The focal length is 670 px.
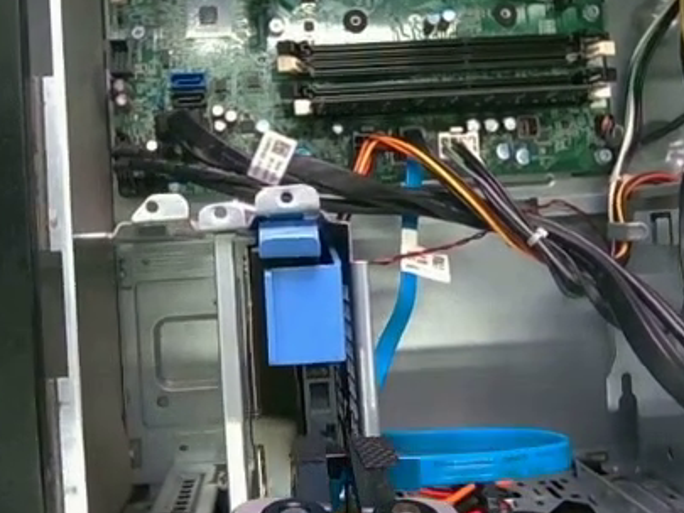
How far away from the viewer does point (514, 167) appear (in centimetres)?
32.9

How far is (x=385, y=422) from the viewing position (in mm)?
344

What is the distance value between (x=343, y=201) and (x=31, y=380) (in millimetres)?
141

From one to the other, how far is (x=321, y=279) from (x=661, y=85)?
254 mm

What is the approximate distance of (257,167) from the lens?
0.253 metres

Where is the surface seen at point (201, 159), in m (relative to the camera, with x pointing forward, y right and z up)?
(0.265, -0.056, 0.039)

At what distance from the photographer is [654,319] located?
0.246 m

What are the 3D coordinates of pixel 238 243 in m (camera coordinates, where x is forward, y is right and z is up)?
(0.184, -0.029, 0.004)

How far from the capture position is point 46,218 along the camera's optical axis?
16.3cm

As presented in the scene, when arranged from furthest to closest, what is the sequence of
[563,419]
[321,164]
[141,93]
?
1. [563,419]
2. [141,93]
3. [321,164]

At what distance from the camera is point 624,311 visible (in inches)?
9.80

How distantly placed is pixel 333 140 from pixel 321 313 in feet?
0.496

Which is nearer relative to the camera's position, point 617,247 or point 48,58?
point 48,58

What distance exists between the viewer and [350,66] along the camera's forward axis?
12.36 inches

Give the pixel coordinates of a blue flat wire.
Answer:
(477, 449)

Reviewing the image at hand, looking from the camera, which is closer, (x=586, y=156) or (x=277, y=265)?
(x=277, y=265)

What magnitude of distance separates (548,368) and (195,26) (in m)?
0.246

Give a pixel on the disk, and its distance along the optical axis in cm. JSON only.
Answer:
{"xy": [299, 294], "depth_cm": 18.1}

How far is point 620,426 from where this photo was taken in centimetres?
35.4
